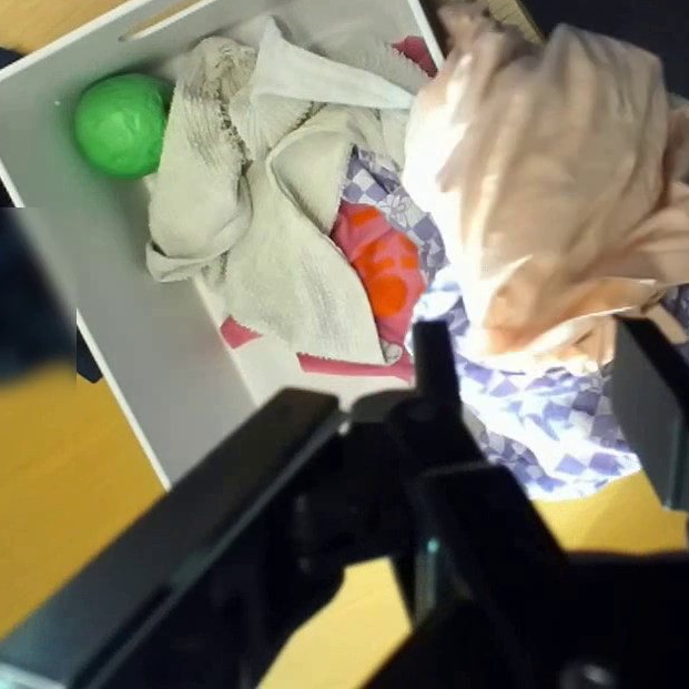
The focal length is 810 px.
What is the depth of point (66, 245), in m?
0.547
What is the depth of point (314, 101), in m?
0.615
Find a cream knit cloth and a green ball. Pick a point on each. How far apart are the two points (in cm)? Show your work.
Cream knit cloth: pixel (245, 185), depth ≈ 62.1 cm
Green ball: pixel (121, 110), depth ≈ 58.6 cm
Difference in the image plane ≈ 9.7 cm
Depth difference = 62.1 - 58.6 = 3.5 cm
Straight-line distance = √(difference in the image plane² + depth difference²) = √(9.7² + 3.5²) = 10.3 cm
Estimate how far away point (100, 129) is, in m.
0.588
